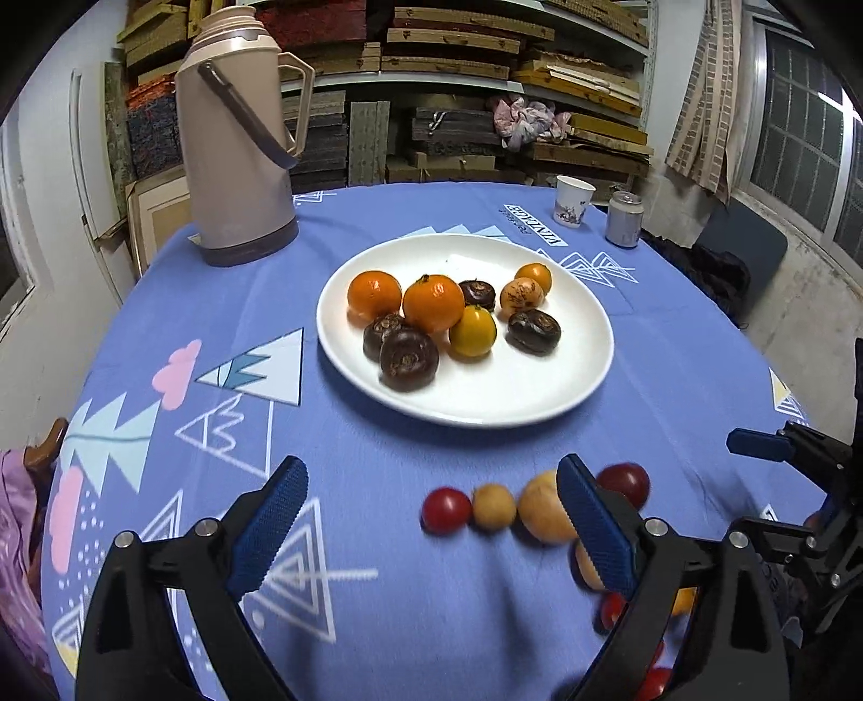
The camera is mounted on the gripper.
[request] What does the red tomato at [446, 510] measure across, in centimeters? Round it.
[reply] 3 cm
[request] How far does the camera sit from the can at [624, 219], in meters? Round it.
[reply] 0.45 m
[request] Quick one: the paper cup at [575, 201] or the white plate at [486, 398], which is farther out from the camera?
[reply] the paper cup
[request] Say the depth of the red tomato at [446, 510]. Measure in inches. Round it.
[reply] 7 in
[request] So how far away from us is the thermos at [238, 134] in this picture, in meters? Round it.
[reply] 0.27 m
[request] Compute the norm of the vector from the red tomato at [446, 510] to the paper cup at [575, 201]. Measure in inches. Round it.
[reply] 21 in
